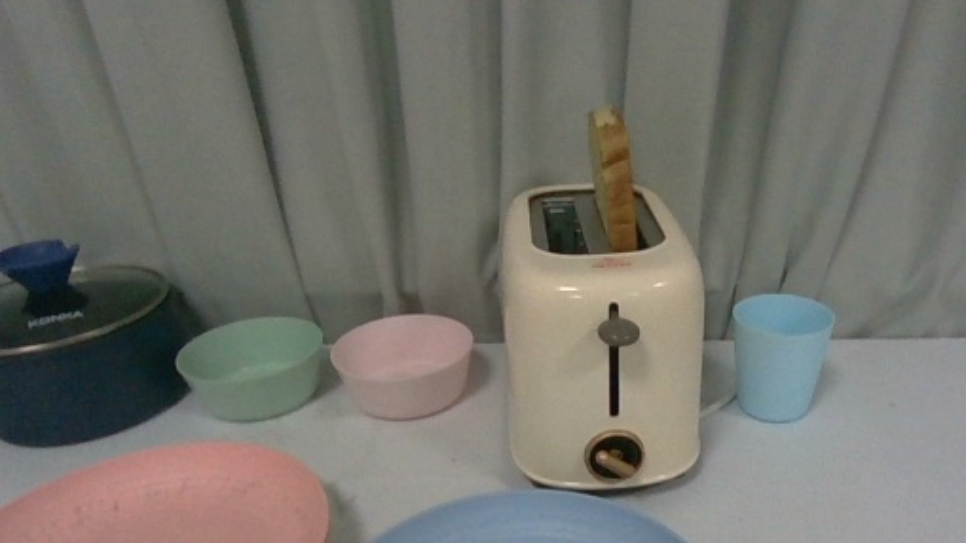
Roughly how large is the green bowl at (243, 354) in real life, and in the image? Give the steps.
True span ≈ 11.2 cm
Edges: (179, 369), (319, 369)
Span in pixels = 319 − 179 = 140 px
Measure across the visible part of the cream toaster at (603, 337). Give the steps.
True span ≈ 12.6 cm
Edges: (505, 337), (703, 337)
Span in pixels = 703 − 505 = 198 px
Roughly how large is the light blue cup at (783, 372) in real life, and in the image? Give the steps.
True span ≈ 10.2 cm
Edges: (783, 295), (783, 420)
Span in pixels = 420 − 295 = 125 px
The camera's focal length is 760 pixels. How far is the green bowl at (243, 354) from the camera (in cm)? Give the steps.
Depth = focal length × true span ÷ span in pixels = 760 × 11.2 ÷ 140 = 60.8 cm
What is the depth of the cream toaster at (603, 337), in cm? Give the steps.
Depth = focal length × true span ÷ span in pixels = 760 × 12.6 ÷ 198 = 48.4 cm
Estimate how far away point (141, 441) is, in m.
0.602
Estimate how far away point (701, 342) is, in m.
0.494
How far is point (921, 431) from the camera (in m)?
0.584
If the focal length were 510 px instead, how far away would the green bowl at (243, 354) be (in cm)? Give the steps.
Depth = focal length × true span ÷ span in pixels = 510 × 11.2 ÷ 140 = 40.8 cm
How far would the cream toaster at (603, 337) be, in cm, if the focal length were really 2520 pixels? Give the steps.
Depth = focal length × true span ÷ span in pixels = 2520 × 12.6 ÷ 198 = 160.4 cm
